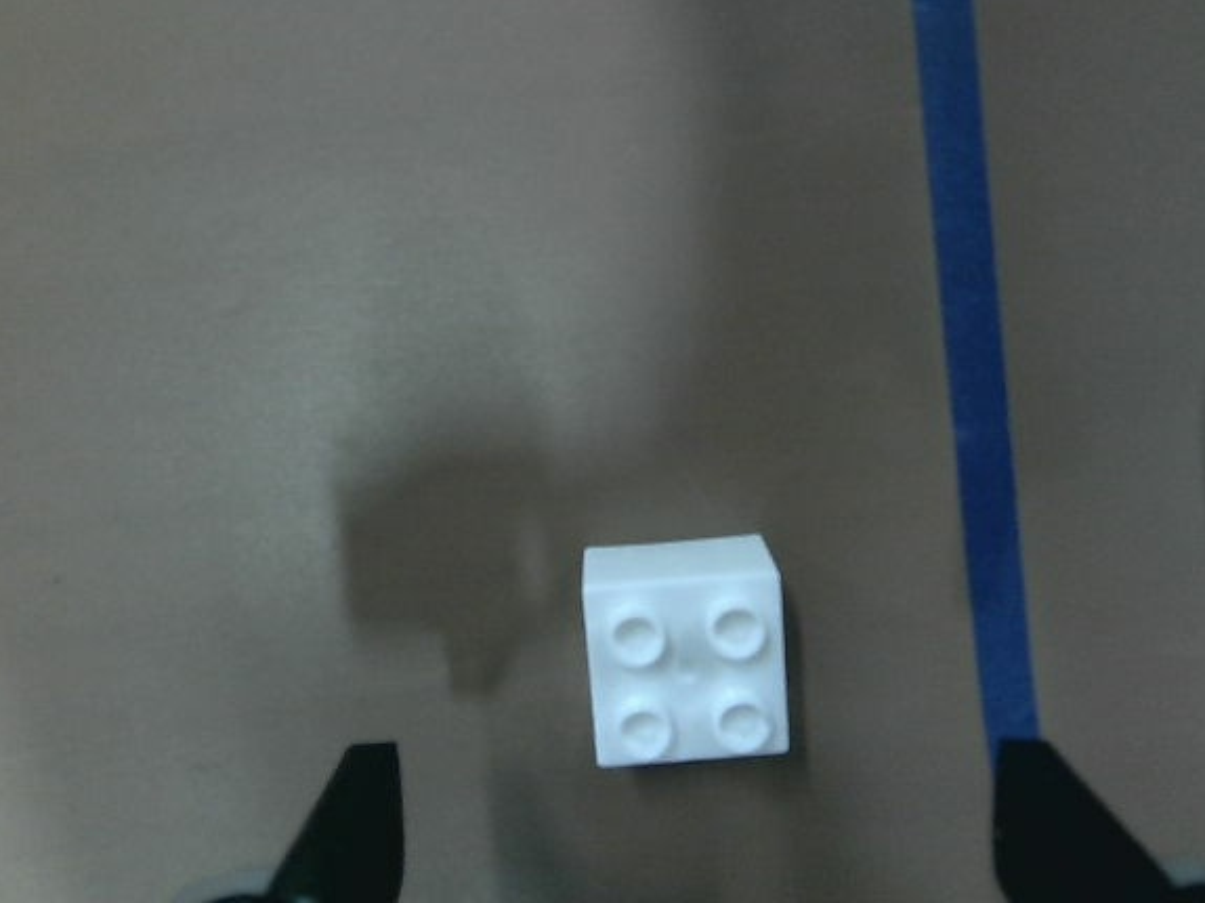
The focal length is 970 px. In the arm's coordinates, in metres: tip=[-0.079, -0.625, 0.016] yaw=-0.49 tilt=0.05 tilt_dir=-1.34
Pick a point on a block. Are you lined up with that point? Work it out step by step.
Block: at (685, 618)
Spot straight below the gripper: (698, 731)
Offset right in the picture ≈ -0.001 m
Offset up in the picture ≈ 0.020 m
Picture right, in the arm's axes = (cos(yaw), sin(yaw)) = (cos(-0.49), sin(-0.49)) = (0.882, -0.471)
Picture up, in the arm's axes = (-sin(yaw), cos(yaw)) = (0.471, 0.882)
Move = offset right × picture right + offset up × picture up = -0.001 × (0.882, -0.471) + 0.020 × (0.471, 0.882) = (0.009, 0.018) m
Target = tip + move = (-0.079, -0.625) + (0.009, 0.018) = (-0.070, -0.607) m
Length of the move = √(0.009² + 0.018²) = 0.02012 m
Lined up (within 0.02 m)? 0.02012 ≥ 0.02, so no
